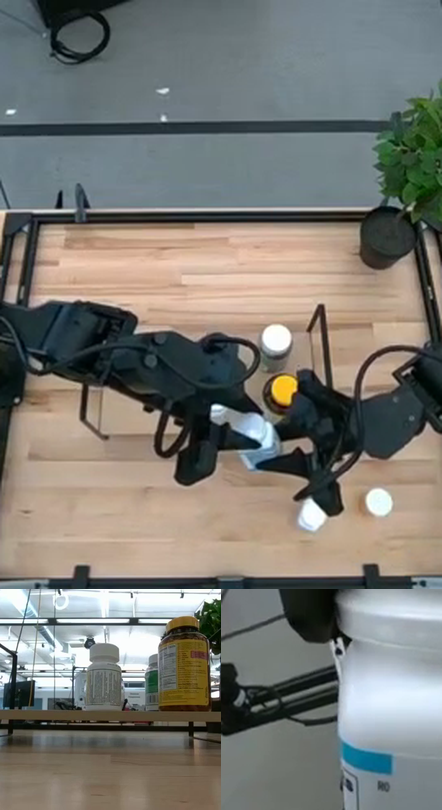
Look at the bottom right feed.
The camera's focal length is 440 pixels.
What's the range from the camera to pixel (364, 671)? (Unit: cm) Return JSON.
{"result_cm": 6.6}

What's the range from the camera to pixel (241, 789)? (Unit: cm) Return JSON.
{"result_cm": 204.0}

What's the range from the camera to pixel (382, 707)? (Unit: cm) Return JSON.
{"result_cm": 6.3}

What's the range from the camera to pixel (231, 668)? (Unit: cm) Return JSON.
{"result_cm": 75.8}

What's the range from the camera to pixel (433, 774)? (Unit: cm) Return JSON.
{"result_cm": 6.3}

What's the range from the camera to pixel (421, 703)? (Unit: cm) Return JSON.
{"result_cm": 6.1}

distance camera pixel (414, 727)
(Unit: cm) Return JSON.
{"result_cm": 6.1}

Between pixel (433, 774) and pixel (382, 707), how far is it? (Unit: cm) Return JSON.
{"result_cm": 1.3}

